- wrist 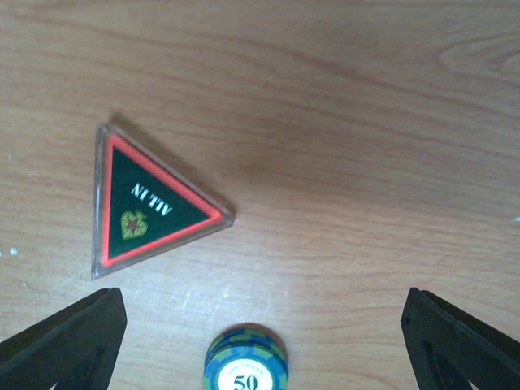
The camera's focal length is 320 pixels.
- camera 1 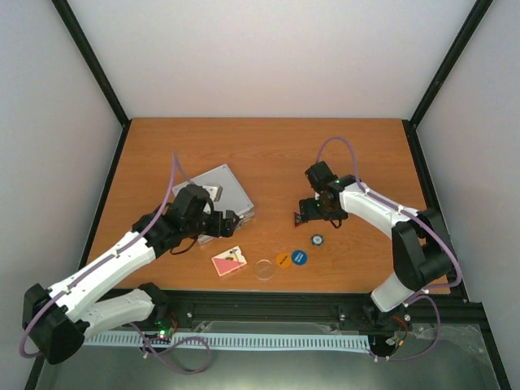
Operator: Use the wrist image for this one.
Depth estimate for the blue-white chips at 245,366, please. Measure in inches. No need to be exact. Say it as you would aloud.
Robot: six inches
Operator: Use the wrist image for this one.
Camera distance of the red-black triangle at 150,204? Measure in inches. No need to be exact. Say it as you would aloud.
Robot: five inches
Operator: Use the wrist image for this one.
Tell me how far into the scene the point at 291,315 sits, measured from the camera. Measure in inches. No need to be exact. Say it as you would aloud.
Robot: six inches
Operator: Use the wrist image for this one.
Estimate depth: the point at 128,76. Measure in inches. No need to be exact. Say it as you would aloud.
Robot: five inches
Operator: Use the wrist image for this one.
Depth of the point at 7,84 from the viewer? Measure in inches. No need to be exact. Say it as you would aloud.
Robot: five inches
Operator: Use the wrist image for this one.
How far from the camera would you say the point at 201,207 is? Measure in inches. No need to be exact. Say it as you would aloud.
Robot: five inches
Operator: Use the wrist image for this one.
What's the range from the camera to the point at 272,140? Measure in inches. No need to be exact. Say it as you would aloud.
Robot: five inches
